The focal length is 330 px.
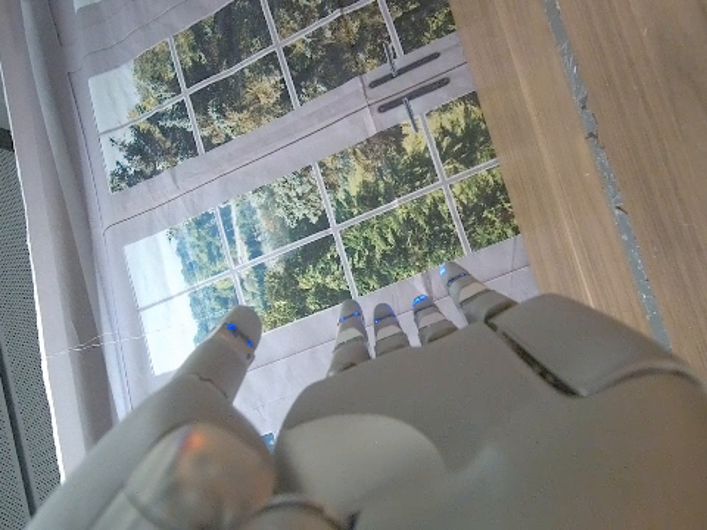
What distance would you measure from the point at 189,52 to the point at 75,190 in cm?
33.0

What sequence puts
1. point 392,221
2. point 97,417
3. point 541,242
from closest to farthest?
point 541,242
point 392,221
point 97,417

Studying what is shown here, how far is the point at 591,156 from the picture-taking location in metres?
0.259

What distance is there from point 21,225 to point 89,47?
2.895 feet

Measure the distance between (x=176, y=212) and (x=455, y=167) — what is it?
50.7 centimetres

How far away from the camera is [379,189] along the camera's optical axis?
55.4 centimetres

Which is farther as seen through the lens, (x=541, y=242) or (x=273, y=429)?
(x=273, y=429)

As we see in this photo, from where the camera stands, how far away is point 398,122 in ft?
1.808

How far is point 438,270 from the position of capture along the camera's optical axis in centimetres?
52.1

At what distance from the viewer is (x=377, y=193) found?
1.816 feet

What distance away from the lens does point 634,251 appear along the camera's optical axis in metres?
0.237

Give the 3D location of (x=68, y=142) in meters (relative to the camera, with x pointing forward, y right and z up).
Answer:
(0.708, -0.556, 0.222)

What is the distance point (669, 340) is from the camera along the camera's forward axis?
0.222m

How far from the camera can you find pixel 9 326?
3.802 feet

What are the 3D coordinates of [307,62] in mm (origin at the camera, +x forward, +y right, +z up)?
(600, -78, 329)

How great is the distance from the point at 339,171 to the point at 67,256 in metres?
0.534

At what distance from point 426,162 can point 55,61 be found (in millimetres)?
780

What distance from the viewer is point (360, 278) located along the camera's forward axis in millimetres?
549

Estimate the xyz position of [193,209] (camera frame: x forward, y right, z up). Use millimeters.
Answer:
(632, -287, 92)

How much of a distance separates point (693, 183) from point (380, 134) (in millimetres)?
442

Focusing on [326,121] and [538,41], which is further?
[326,121]

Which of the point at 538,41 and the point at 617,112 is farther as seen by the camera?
the point at 538,41

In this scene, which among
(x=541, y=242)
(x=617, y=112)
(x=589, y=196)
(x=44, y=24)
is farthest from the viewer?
(x=44, y=24)
